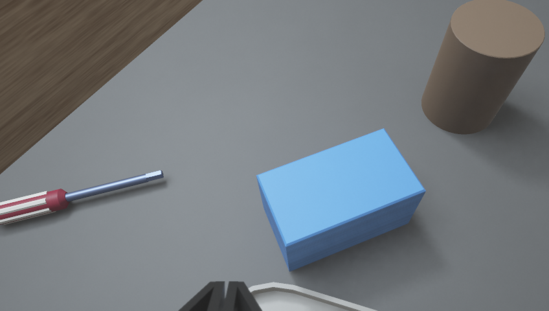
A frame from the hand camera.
Q1. What translation, sideways and vertical only, points the jaws at the cylinder? No need to be exact.
A1. 124 millimeters to the right and 66 millimeters up

Q2. Compute the x-y correction (end-effector frame, no approach) needed to point the gripper at the spot at (456, 159). No need to be exact.
A2. 130 millimeters to the right and 9 millimeters up

Q3. Teleop here — fingers closer to the screwdriver or the block?
A3. The block

Q4. Would the tool's pointing direction hit within 20 millimeters of the spot at (324, 165)? Write 1 for yes and 0 for no.
A4. 0

Q5. Relative to the TCP, is the spot at (129, 216) off to the right? Write 1 for yes and 0 for no.
A5. 0

